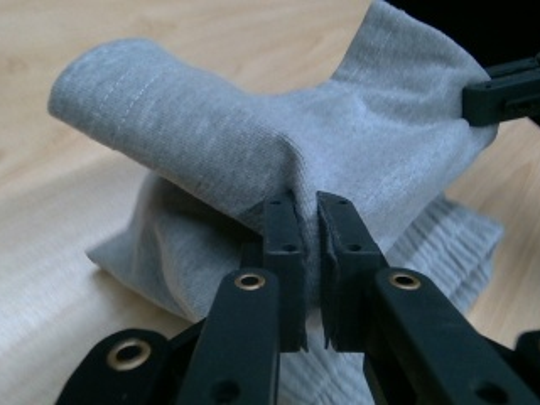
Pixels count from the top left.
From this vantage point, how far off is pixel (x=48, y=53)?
0.239 metres

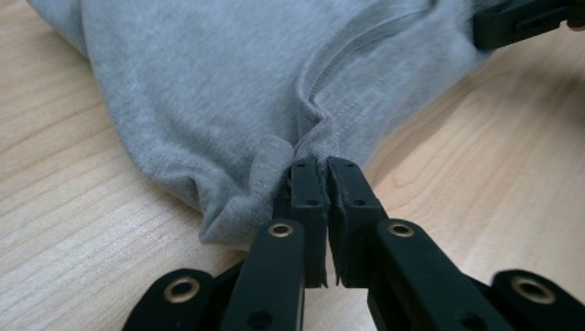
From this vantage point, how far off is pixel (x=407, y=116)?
0.165 metres

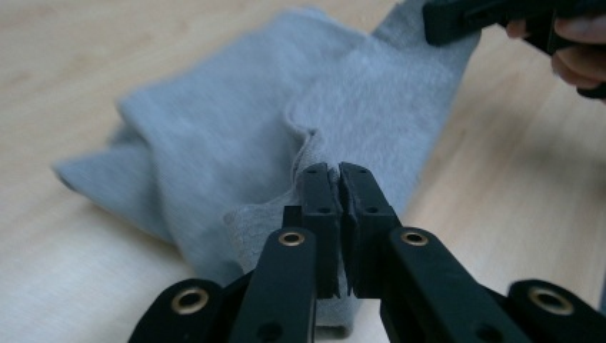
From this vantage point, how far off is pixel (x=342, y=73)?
0.174 metres

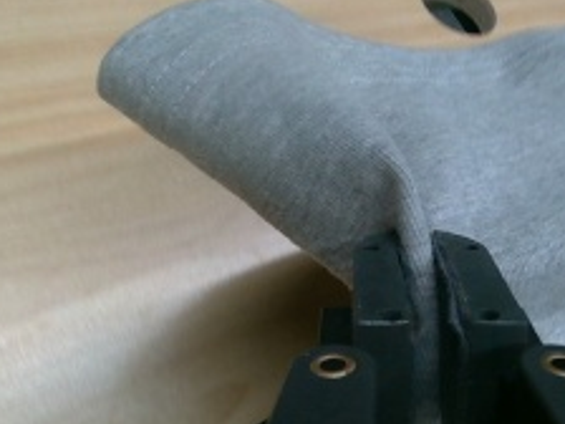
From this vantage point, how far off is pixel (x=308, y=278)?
0.210 metres

